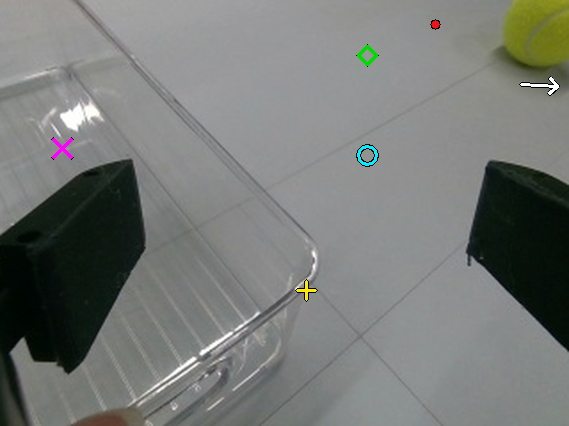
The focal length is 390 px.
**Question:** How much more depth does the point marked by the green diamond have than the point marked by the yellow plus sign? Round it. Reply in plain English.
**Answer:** Approximately 5 inches.

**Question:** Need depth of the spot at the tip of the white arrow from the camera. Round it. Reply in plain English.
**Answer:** 12 inches from the camera.

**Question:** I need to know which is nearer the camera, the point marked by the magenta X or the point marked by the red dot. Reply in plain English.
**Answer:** The point marked by the magenta X is closer to the camera.

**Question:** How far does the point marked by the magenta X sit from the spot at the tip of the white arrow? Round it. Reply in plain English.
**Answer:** My estimate is 15 inches.

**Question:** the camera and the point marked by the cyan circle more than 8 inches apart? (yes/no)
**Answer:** Yes.

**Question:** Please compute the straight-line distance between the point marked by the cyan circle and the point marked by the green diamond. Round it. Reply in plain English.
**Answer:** 5 inches or so.

